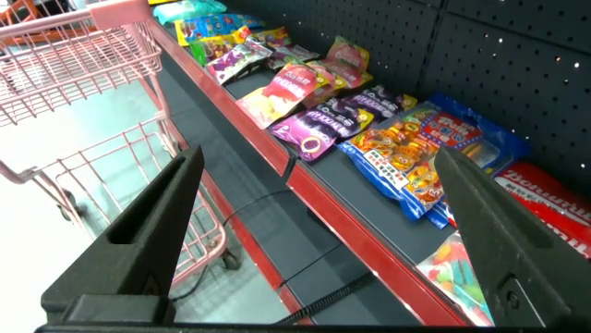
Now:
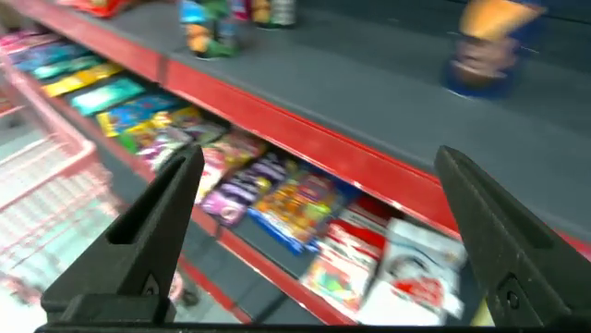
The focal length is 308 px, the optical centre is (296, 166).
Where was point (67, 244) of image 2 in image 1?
[122, 171]
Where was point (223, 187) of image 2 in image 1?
[307, 113]
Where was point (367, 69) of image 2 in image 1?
out of view
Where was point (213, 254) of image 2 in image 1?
[270, 214]
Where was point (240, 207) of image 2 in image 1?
[328, 140]
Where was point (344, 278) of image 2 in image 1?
hidden
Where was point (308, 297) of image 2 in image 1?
[424, 295]
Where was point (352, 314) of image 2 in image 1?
out of view
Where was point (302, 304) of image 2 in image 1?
[407, 305]
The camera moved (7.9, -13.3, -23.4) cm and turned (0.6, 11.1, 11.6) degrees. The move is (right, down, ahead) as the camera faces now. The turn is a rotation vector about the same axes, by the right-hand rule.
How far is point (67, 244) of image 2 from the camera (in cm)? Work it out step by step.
Same point in image 1: (122, 171)
Lens distortion: small
Corrected for the turn = (122, 171) rotated by (-0.6, -11.1, -11.6) degrees = (38, 222)
Shift in x = 38 − 67 = -29 px
Pixels from centre = 38 − 296 = -258 px
Depth = (focal length × move right − pixels from centre × move ahead) / shift = (308 × 7.9 − (-258) × (-23.4)) / (-29) = (2433.2 − 6037.2) / (-29) = -3604 / (-29) = 124.3 cm
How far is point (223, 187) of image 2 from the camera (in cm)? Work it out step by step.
Same point in image 1: (307, 113)
Lens distortion: small
Corrected for the turn = (307, 113) rotated by (-0.6, -11.1, -11.6) degrees = (237, 120)
Shift in y = 120 − 187 = -67 px
Pixels from centre = 120 − 166 = -46 px
Depth = (focal length × move down − pixels from centre × move ahead) / shift = (308 × (-13.3) − (-46) × (-23.4)) / (-67) = (-4096.4 − 1076.4) / (-67) = -5172.8 / (-67) = 77.2 cm
